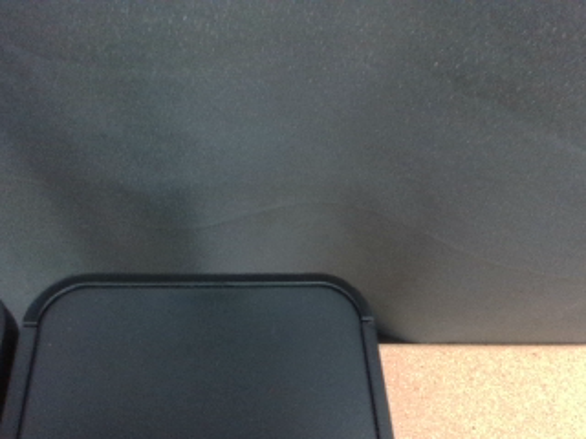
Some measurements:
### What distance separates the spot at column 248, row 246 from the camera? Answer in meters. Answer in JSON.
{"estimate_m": 0.384}

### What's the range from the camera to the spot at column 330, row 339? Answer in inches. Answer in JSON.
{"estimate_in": 7.7}

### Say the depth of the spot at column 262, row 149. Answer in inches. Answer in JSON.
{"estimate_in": 11.7}

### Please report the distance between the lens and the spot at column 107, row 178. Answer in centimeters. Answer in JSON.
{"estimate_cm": 30.8}

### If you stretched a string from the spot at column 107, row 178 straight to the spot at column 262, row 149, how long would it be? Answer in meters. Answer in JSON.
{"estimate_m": 0.088}

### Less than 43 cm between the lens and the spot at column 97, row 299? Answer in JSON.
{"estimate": true}

